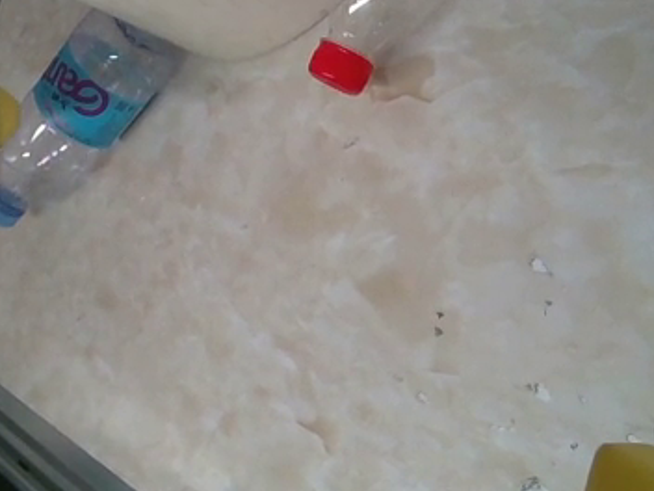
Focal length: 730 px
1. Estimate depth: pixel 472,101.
It's roughly 38 cm from the lens.
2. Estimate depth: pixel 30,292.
It's roughly 56 cm from the lens.
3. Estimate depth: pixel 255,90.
It's roughly 47 cm from the lens.
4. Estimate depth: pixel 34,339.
It's roughly 54 cm from the lens.
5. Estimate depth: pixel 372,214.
It's roughly 39 cm from the lens.
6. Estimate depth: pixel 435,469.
It's roughly 35 cm from the lens.
